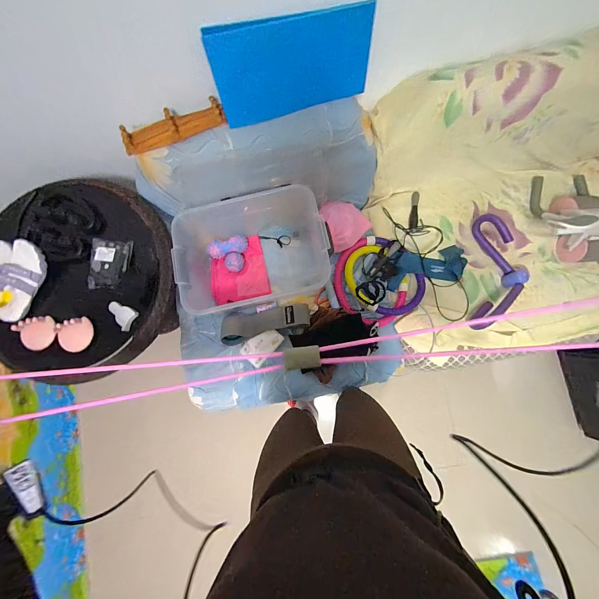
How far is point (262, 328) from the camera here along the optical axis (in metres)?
0.956

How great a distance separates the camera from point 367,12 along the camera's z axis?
0.625m

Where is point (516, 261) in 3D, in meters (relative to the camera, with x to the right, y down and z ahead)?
(0.779, -0.136, 1.002)

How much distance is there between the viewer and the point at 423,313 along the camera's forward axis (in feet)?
3.177

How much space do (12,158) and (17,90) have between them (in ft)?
0.915

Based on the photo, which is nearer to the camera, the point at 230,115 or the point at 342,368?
the point at 230,115

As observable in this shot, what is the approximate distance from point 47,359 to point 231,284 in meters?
0.562

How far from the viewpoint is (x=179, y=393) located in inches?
56.61

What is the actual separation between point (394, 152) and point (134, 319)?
0.947 meters

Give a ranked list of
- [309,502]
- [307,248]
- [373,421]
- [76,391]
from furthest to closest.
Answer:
[76,391]
[307,248]
[373,421]
[309,502]

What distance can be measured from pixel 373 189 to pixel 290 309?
53.2 cm

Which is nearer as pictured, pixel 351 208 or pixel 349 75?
pixel 349 75

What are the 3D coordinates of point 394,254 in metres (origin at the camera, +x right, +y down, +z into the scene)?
(0.338, -0.160, 0.994)

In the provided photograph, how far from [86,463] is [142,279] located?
107.5 centimetres

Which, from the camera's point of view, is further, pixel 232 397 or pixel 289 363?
pixel 232 397

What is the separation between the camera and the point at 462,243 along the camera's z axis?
102.2 cm

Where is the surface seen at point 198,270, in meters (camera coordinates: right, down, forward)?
(-0.353, -0.102, 0.975)

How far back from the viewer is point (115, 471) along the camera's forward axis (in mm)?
1346

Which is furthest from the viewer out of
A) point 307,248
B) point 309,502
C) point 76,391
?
point 76,391

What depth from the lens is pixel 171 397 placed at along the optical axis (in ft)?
4.707

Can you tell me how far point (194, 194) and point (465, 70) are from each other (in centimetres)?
85.8

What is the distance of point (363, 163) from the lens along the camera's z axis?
924mm

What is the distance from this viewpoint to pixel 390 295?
3.292ft
